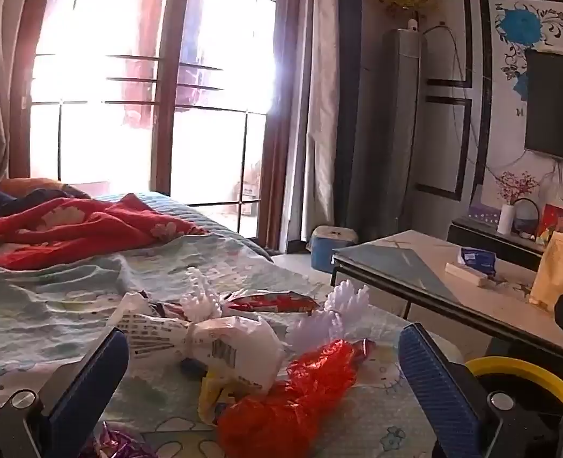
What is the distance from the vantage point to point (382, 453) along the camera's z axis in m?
0.21

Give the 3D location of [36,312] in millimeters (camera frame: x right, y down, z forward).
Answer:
(-319, 107, 336)

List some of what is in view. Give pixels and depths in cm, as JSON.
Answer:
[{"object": "red snack wrapper", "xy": [275, 303], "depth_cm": 34.6}, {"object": "crumpled red plastic bag", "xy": [286, 411], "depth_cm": 20.3}, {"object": "shiny purple wrapper", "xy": [120, 451], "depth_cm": 17.3}, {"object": "white printed plastic bag", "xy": [227, 346], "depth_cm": 24.0}]

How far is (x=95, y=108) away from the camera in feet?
4.84

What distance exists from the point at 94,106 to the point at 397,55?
2104mm

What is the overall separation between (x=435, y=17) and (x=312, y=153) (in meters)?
1.73

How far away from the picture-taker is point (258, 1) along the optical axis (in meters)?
1.89

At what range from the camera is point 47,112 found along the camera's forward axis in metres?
1.29

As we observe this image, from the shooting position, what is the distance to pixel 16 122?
116.3 centimetres

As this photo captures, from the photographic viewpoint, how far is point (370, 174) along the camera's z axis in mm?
2477

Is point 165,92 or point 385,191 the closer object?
point 165,92

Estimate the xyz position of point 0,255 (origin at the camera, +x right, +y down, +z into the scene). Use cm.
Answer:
(-49.7, 4.1, 42.8)

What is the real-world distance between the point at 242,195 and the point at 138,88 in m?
1.00

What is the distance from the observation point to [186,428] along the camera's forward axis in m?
0.22

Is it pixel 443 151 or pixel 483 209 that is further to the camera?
pixel 443 151

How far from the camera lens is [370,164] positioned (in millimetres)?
2459

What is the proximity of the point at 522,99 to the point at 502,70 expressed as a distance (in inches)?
10.93

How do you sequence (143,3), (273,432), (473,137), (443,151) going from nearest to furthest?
(273,432) → (143,3) → (473,137) → (443,151)
